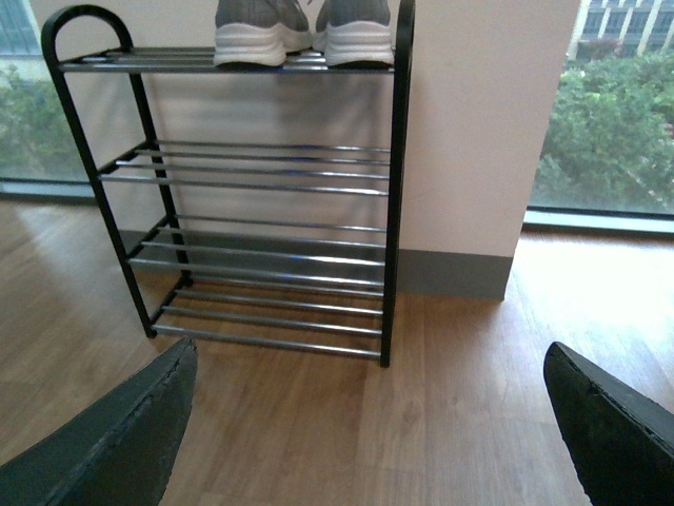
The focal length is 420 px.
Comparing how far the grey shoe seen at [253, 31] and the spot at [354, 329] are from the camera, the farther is the spot at [354, 329].
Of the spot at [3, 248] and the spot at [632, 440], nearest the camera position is the spot at [632, 440].
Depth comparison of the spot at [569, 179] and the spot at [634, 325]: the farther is the spot at [569, 179].
